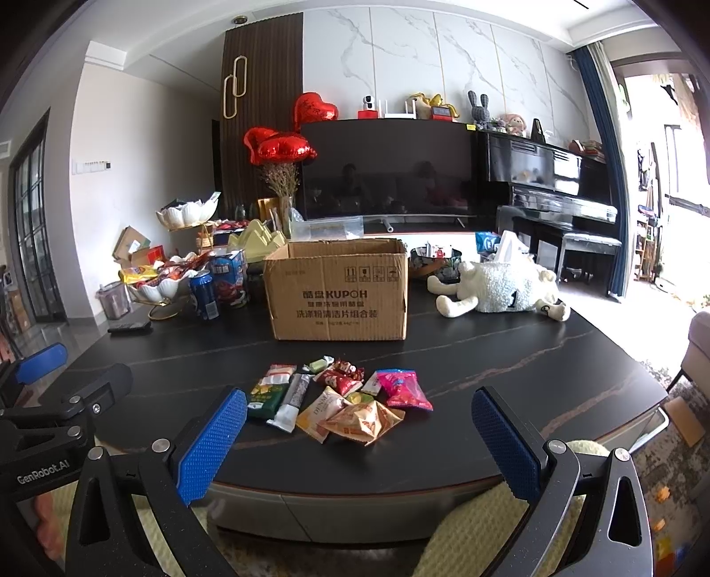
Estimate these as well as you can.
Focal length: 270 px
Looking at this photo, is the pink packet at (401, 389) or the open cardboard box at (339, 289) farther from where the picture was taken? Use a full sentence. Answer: Between the pink packet at (401, 389) and the open cardboard box at (339, 289), the object deeper in the scene is the open cardboard box.
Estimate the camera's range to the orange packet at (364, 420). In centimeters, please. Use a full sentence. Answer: Measured from the camera, the orange packet at (364, 420) is 26.2 cm away.
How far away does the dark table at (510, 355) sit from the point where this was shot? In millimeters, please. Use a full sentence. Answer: From where the picture was taken, the dark table at (510, 355) is about 408 mm away.
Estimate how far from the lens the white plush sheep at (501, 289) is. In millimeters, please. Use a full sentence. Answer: The white plush sheep at (501, 289) is at a depth of 519 mm.
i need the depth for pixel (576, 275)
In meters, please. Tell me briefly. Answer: Pixel (576, 275) lies at roughly 1.941 m from the camera.
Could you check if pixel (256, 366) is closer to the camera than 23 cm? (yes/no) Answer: no
